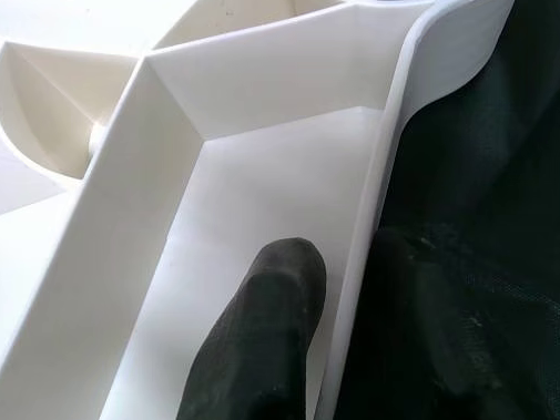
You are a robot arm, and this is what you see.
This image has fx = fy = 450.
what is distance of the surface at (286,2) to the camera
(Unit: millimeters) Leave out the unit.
118
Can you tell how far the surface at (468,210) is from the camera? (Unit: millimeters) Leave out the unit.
107
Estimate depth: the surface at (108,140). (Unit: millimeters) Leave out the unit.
104
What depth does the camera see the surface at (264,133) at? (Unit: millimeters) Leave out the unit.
139
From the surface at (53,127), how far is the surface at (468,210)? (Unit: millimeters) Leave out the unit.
124
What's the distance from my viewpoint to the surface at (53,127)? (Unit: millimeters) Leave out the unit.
141
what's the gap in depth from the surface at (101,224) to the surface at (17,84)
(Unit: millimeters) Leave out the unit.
29
